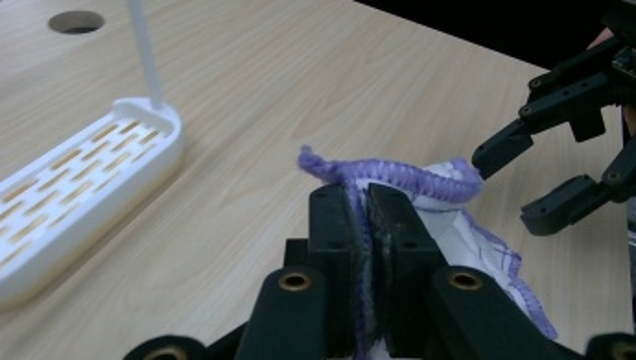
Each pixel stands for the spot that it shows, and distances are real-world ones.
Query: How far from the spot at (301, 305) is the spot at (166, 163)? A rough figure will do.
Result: 223 mm.
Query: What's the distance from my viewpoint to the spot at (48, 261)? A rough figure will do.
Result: 206 mm.
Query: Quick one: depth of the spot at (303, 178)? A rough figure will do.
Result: 288 mm.
